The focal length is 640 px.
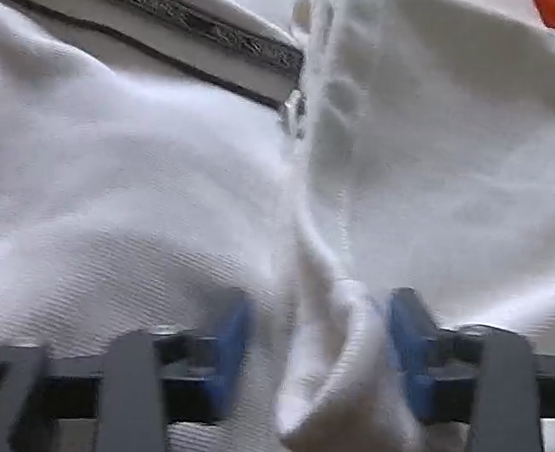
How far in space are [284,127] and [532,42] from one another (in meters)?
0.13

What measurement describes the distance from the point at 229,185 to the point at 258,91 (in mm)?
77

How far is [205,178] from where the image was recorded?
21.0 cm

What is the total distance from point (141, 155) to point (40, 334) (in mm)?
71

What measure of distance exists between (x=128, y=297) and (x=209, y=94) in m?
0.11

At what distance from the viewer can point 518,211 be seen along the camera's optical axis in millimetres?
228

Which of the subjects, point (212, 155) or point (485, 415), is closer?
point (485, 415)

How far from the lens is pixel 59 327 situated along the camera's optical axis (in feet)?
0.54

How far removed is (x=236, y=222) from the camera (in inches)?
7.98

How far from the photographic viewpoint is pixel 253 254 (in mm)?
195

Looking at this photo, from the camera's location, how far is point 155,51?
0.27 m

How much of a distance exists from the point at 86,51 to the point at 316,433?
0.19m

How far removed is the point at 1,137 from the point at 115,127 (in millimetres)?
42

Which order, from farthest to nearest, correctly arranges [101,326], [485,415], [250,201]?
[250,201], [101,326], [485,415]

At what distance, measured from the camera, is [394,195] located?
222mm

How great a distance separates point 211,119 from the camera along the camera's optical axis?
23.7 centimetres

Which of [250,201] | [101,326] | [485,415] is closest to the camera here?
[485,415]

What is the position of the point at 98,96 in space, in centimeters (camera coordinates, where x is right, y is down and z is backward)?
(-6.6, -4.6, -22.3)

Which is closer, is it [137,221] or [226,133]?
[137,221]

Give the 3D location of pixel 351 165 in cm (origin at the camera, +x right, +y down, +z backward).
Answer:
(2.6, -2.2, -22.5)

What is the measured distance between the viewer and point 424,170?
9.22 inches

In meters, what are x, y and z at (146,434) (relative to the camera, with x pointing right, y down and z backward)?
(-0.017, 0.027, -0.078)

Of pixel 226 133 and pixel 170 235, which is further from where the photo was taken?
pixel 226 133
